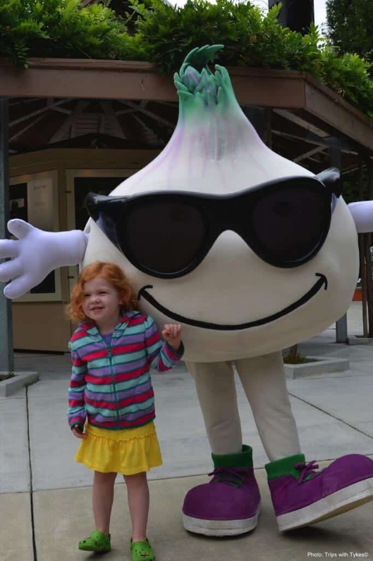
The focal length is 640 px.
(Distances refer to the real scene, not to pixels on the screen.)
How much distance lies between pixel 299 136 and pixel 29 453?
554 cm

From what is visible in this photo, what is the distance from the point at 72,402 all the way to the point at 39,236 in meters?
0.65

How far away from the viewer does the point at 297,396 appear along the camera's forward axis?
536 cm

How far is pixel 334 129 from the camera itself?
7215 millimetres

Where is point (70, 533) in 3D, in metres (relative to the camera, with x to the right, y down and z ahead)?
(-0.49, 1.07, 2.72)

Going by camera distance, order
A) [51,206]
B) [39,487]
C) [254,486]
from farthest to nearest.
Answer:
1. [51,206]
2. [39,487]
3. [254,486]

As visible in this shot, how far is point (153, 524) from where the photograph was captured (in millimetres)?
2789

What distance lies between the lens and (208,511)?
8.58 feet

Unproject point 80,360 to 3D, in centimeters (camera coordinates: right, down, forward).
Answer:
(-40, 30, 242)

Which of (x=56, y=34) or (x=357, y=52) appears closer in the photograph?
(x=56, y=34)

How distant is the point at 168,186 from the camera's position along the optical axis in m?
2.34

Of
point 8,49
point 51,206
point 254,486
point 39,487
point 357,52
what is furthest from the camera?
point 357,52

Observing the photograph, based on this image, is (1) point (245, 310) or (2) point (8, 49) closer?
(1) point (245, 310)

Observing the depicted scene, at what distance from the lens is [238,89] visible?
580cm

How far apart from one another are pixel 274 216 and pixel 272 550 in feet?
4.25

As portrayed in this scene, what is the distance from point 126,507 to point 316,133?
18.9 feet

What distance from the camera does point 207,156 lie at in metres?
2.41

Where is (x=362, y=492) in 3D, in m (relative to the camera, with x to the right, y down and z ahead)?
(0.63, 0.76, 2.30)

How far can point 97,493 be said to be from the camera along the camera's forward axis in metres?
2.46

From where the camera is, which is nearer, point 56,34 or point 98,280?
point 98,280

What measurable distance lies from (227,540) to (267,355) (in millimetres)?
761

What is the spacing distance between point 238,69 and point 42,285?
3.94 m

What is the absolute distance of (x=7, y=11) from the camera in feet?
16.5
